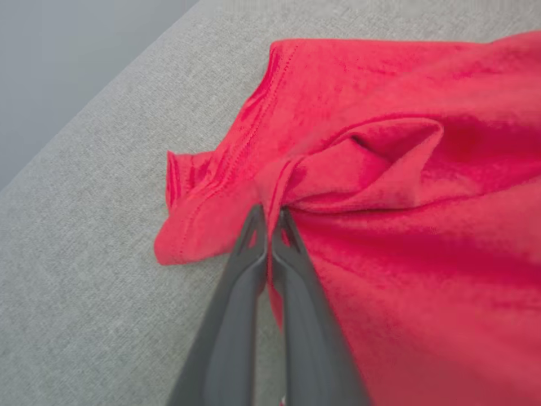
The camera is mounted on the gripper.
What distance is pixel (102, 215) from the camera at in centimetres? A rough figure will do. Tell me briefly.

Looks like 17 cm.

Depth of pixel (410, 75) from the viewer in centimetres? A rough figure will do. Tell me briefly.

Close to 16 cm.

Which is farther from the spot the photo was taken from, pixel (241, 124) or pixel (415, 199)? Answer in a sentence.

Pixel (241, 124) is further away.

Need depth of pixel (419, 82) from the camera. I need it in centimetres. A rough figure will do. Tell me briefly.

Roughly 15 cm from the viewpoint.

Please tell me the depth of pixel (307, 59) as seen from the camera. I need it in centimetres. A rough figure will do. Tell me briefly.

17 cm, roughly.

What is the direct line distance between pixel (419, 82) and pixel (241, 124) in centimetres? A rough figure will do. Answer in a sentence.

I'd say 10 cm.

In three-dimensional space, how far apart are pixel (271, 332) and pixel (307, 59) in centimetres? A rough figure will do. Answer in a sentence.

I get 16 cm.

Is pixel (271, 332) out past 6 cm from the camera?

yes

